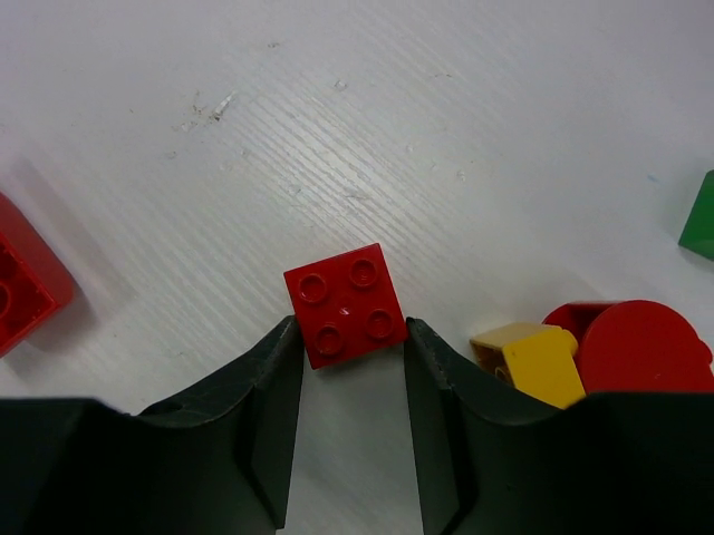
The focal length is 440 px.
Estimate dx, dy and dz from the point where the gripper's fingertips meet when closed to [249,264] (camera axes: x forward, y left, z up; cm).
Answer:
(0.6, 3.7, 2.1)

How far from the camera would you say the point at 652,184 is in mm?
163

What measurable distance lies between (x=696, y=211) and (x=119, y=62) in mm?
218

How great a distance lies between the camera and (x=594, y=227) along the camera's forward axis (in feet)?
0.528

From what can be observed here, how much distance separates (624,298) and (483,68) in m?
0.100

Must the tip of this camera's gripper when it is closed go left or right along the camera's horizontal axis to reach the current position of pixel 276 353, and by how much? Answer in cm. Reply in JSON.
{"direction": "left", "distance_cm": 1.9}

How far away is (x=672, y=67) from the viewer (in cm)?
16.7

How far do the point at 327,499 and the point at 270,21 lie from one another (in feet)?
0.568

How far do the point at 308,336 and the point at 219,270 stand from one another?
0.149 ft

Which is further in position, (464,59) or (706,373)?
(464,59)

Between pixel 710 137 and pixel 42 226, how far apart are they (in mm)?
248

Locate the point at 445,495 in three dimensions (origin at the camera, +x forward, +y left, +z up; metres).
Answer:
(0.076, -0.016, -0.040)

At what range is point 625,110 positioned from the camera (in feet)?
0.542

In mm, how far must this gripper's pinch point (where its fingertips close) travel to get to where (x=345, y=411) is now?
30

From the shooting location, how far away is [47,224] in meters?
0.153

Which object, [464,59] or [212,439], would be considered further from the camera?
[464,59]

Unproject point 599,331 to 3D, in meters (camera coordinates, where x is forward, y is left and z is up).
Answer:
(0.125, -0.070, -0.019)

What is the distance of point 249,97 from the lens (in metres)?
0.160

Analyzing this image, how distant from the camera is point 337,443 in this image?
15.1 cm

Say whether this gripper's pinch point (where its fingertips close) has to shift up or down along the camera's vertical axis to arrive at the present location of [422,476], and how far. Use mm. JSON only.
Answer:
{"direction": "down", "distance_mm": 31}

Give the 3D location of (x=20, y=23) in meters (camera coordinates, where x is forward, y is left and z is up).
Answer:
(0.159, 0.121, 0.088)

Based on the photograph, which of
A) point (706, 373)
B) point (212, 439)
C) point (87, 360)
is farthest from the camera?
point (87, 360)

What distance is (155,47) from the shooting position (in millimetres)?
160

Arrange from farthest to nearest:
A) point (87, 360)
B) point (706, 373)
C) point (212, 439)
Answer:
point (87, 360), point (706, 373), point (212, 439)

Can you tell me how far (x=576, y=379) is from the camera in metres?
0.122

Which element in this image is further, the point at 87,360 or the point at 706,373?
the point at 87,360

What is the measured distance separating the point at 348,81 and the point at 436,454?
0.131 metres
